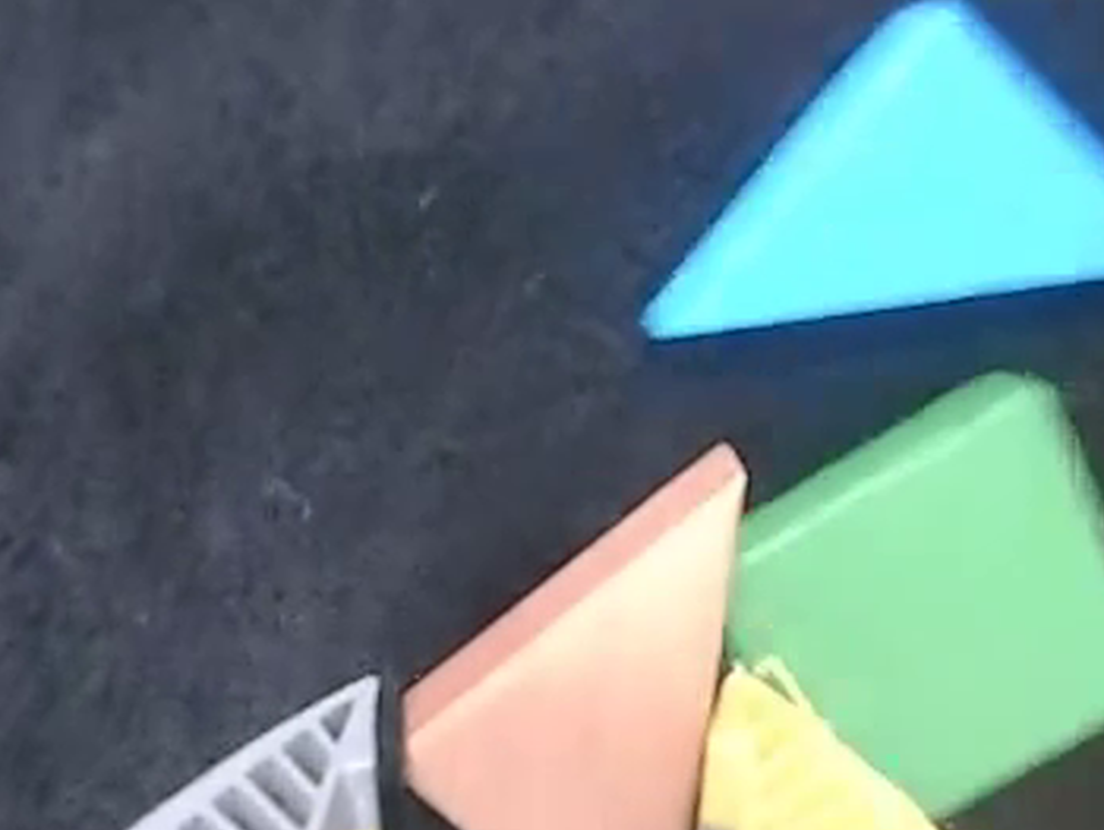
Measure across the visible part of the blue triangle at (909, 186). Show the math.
True span ≈ 2.5 cm
Endpoints: (886, 21), (926, 305)
Span in pixels = sqrt((926 - 886)^2 + (305 - 21)^2) = 287 px
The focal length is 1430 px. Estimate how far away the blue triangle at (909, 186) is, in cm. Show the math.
Distance from the camera = focal length * true span / span in pixels = 1430 * 2.5 / 287 = 12.5 cm
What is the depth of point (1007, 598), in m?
0.135
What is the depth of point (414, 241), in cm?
12.9
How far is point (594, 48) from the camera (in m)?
0.126
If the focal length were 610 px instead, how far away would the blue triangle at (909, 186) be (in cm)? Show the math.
Distance from the camera = focal length * true span / span in pixels = 610 * 2.5 / 287 = 5.3 cm
